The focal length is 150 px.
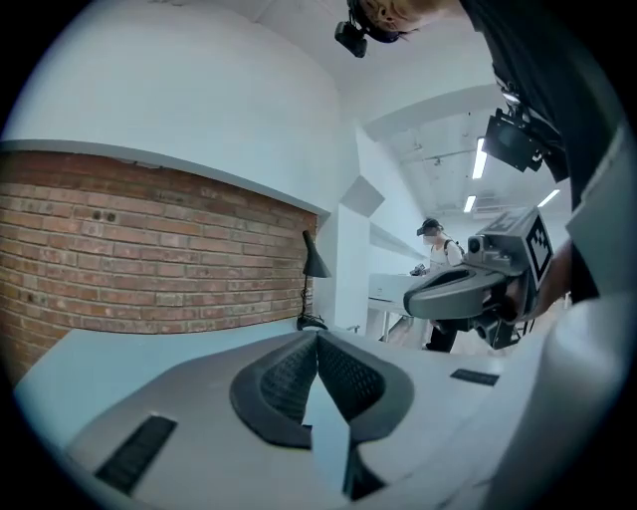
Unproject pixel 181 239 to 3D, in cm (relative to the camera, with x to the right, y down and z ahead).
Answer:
(-53.7, -5.8, 47.7)

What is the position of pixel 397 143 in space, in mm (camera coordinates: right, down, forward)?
(1306, -1794, 1955)

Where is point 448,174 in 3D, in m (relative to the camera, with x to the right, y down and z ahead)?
(2.910, -1.764, 2.483)

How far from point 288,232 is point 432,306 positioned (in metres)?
0.80

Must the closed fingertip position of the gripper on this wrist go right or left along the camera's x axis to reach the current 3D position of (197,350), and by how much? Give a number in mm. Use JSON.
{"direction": "left", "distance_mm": 431}

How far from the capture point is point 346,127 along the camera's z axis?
878 mm

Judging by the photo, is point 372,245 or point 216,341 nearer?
point 216,341

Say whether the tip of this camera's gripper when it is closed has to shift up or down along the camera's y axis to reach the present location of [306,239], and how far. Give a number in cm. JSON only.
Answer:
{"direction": "up", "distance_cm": 13.1}

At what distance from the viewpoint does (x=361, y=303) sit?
1.05m

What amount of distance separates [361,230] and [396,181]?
1.72 meters

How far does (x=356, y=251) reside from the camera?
1.02 m

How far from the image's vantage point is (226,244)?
24.01 inches

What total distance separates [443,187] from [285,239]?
4348mm

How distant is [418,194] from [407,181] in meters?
1.12

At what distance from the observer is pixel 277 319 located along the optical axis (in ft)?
2.57

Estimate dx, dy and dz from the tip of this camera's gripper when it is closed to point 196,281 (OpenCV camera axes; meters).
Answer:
(-0.502, 0.058, 0.407)

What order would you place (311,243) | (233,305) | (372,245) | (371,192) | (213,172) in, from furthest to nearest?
(372,245)
(371,192)
(311,243)
(233,305)
(213,172)

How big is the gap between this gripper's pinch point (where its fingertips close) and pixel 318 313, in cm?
88.4

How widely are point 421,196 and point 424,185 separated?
0.61 metres

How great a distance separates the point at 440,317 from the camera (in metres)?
0.11

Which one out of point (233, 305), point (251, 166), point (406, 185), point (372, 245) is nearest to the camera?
point (251, 166)

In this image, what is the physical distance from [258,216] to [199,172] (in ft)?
1.09

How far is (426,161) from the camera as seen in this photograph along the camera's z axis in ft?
7.24

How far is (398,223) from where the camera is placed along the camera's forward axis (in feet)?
6.47

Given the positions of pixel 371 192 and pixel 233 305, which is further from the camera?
pixel 371 192

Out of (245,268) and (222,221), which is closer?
(222,221)

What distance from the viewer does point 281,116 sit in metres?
0.64
